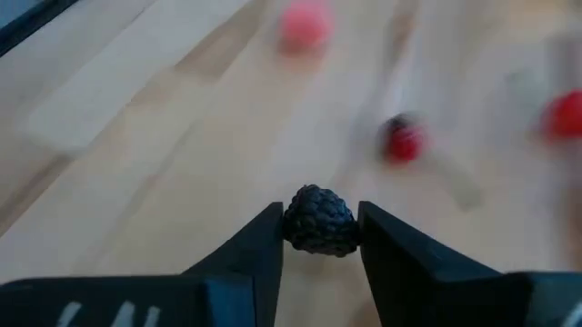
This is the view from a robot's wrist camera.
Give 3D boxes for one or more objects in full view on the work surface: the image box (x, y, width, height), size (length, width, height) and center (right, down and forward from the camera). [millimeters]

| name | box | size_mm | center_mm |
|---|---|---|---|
| red ball | [385, 114, 39, 49] | [20, 14, 15] | [53, -10, 140] |

